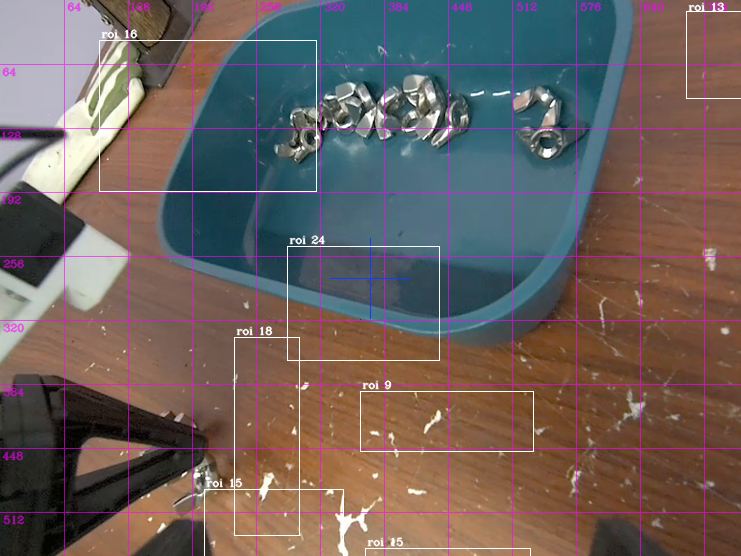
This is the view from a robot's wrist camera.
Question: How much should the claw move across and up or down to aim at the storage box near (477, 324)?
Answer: Right by 3.2cm / up by 1.7cm

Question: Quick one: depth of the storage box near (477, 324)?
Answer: 14.6cm

